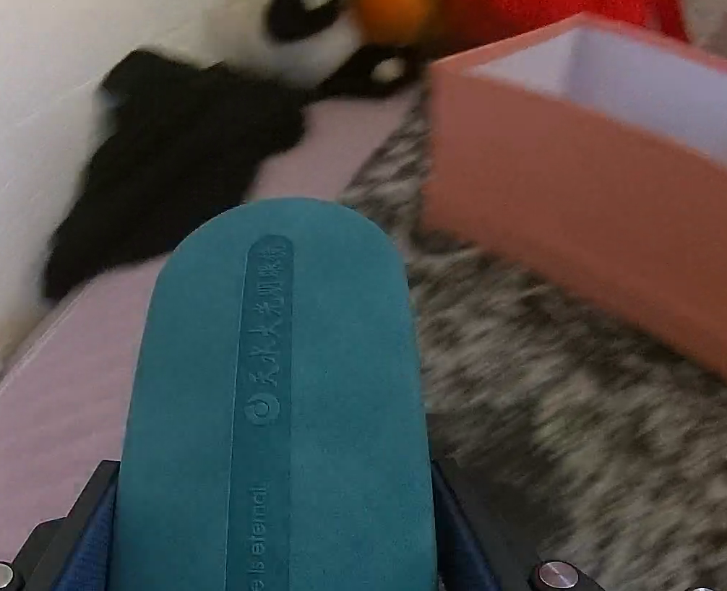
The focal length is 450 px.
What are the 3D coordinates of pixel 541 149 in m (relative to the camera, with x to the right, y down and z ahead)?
(0.117, -0.093, 0.279)

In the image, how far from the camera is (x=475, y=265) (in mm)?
339

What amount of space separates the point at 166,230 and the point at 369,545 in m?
0.347

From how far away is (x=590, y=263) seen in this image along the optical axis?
0.973 ft

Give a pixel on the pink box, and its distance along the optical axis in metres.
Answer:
[636, 239], 0.264 metres

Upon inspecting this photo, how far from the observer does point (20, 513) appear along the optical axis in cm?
18.4

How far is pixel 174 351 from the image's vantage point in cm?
10.1

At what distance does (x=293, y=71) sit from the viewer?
0.562 metres

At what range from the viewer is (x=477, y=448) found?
0.757 feet

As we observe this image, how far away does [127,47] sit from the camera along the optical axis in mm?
416

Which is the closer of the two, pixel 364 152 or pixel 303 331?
pixel 303 331

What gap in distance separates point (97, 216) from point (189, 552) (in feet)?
1.185

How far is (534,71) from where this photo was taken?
0.432 meters

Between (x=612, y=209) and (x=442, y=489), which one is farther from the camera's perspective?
(x=612, y=209)

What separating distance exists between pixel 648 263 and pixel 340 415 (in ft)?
0.855

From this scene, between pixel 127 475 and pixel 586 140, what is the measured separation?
0.285m

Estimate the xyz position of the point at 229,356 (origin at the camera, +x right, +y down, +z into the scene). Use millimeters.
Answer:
(-29, 13, 100)

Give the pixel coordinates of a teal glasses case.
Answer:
[274,472]

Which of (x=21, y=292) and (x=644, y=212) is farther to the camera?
(x=21, y=292)
